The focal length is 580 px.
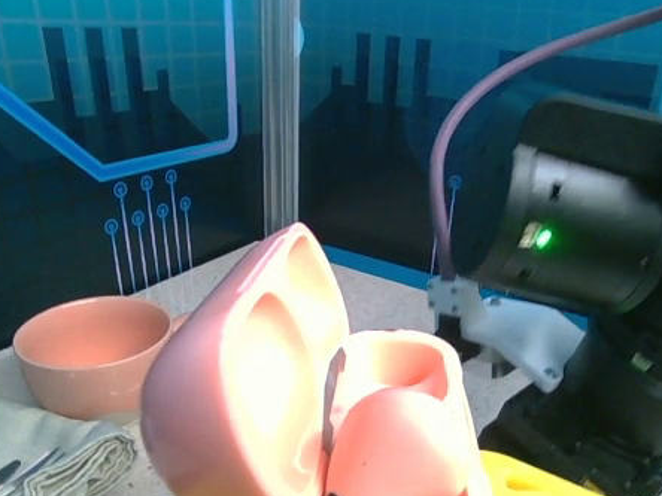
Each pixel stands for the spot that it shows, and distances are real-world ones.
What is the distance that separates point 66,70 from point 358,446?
2.083ft

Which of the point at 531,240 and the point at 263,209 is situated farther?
the point at 263,209

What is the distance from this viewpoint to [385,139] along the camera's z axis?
2.591 ft

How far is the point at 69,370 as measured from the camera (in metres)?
0.431

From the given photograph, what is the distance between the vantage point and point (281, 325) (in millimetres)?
74

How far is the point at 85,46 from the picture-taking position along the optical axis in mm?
616

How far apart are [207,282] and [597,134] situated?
0.641m

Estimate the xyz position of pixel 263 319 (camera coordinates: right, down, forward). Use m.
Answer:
(-0.008, 0.009, 0.070)

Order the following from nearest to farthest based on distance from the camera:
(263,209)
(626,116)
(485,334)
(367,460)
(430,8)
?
(367,460)
(626,116)
(485,334)
(430,8)
(263,209)

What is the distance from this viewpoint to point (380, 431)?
0.197ft

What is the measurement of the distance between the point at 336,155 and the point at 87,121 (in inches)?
13.16

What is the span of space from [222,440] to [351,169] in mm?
796

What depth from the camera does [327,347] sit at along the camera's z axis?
0.090 metres

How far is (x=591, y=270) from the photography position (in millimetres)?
173

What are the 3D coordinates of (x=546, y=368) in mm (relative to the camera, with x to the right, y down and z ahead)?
(98, 55, 254)

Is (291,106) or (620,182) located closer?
(620,182)

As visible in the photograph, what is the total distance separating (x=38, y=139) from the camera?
595mm
